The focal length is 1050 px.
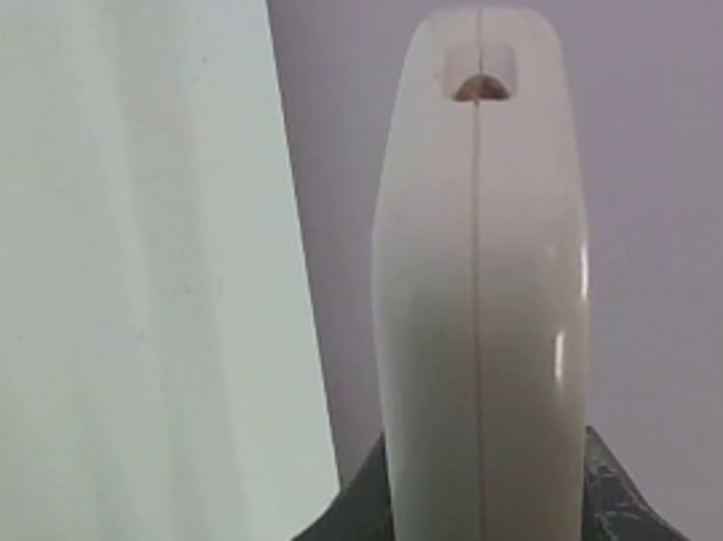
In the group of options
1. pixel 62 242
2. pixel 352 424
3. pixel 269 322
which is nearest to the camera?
pixel 62 242

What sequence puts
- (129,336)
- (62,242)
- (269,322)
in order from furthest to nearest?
(269,322) → (129,336) → (62,242)

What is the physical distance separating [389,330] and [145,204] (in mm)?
422

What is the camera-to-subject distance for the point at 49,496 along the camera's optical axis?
0.385 m

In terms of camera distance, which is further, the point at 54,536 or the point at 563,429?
the point at 54,536

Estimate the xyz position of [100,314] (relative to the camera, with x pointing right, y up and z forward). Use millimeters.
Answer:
(-103, -18, 438)

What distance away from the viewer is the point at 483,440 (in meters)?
0.085

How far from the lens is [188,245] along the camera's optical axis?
533 mm

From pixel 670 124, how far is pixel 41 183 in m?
0.467

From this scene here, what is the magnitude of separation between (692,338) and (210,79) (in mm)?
384

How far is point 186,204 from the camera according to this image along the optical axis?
0.536 meters

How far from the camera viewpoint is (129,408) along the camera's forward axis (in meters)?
0.452

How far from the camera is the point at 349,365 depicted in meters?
0.794

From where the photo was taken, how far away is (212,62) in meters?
0.599

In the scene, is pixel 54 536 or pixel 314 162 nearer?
pixel 54 536

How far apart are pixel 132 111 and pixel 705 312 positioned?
0.437 m

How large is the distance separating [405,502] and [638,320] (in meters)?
0.682

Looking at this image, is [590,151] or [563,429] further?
[590,151]

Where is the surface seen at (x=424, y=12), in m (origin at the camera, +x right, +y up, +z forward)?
(0.046, 0.185, 0.754)

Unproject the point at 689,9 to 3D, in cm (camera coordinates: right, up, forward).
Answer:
(22.9, 18.3, 70.9)

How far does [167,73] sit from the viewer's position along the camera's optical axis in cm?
53.2

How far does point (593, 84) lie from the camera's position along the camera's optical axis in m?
0.732

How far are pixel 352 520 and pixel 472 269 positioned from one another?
3.9 cm
